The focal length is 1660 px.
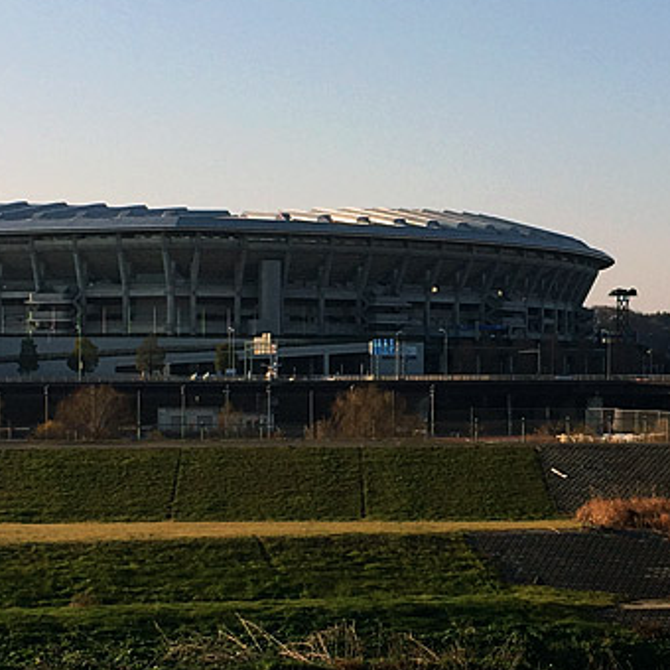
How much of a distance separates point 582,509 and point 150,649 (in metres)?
24.9

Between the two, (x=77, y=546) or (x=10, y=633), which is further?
(x=77, y=546)

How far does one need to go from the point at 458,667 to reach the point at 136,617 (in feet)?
35.0

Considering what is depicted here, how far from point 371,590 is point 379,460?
2150 centimetres

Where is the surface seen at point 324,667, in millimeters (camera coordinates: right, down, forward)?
(-217, 6836, 34009)

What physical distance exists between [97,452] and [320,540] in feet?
63.2

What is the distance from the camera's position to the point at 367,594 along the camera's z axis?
46002 millimetres

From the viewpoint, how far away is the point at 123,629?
3989 cm

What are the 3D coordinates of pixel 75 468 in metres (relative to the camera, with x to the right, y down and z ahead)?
(-10.38, 5.36, 66.86)

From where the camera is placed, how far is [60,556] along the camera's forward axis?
4981 cm

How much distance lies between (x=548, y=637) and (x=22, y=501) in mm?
29764

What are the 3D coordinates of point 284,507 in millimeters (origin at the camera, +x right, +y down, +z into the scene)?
(-1868, 6477, 62068)

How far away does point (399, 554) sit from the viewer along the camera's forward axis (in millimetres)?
51030

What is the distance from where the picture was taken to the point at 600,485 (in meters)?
65.3

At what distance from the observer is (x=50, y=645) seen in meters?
38.6

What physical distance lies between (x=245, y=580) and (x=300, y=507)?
1416 centimetres

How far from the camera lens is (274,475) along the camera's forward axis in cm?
6591

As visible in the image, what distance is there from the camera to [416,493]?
211 feet

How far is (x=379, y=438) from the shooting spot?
7563cm
